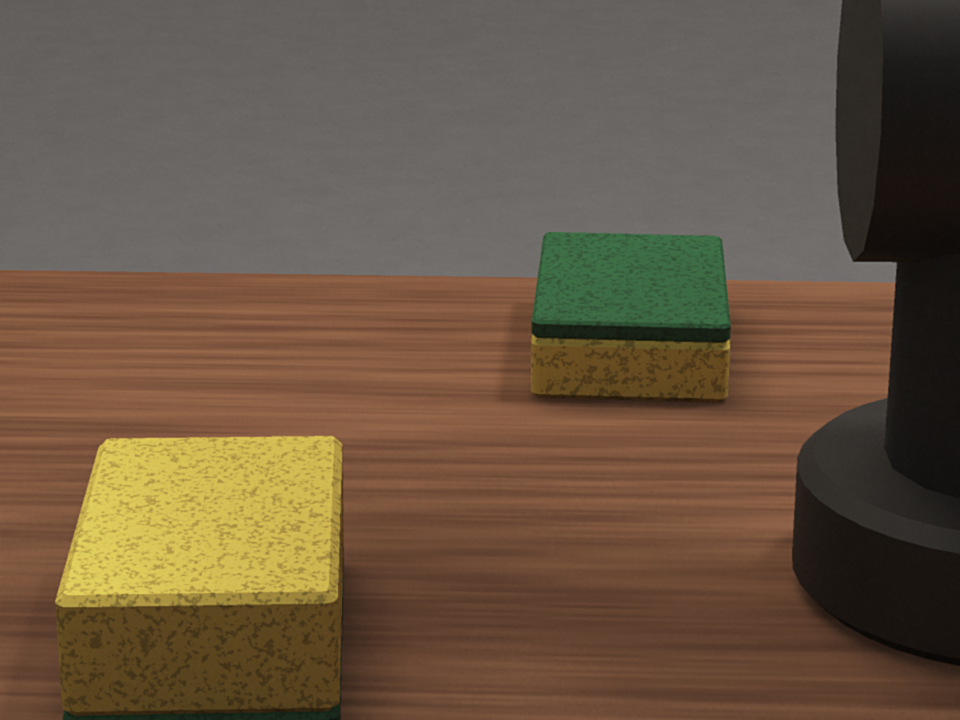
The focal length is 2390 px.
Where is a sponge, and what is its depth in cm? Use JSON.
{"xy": [206, 582], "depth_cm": 53.1}
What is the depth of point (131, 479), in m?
0.59
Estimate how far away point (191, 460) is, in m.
0.60
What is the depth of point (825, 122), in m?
3.78
